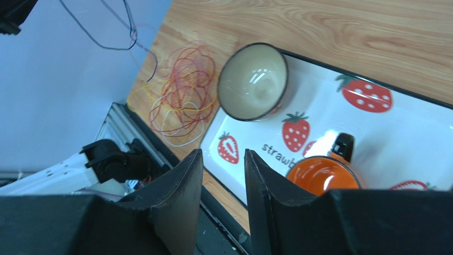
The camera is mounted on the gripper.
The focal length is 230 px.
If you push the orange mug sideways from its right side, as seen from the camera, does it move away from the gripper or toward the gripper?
toward the gripper
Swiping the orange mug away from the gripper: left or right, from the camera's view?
right
